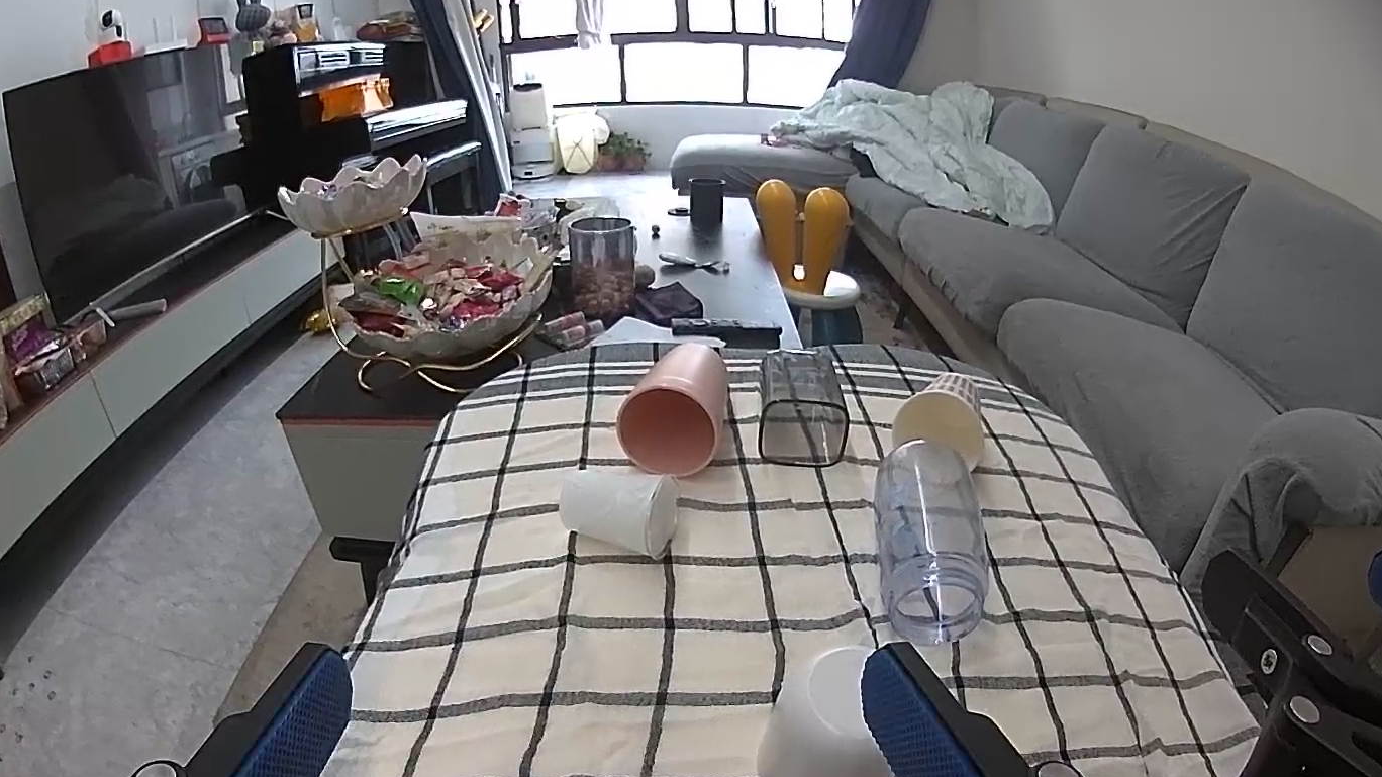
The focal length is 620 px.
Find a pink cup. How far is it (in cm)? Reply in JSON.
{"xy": [672, 417], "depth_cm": 44.5}
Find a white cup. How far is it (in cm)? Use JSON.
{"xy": [823, 768], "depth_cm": 22.0}
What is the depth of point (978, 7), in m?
2.132
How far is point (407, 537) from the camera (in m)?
0.416
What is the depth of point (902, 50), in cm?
244.3
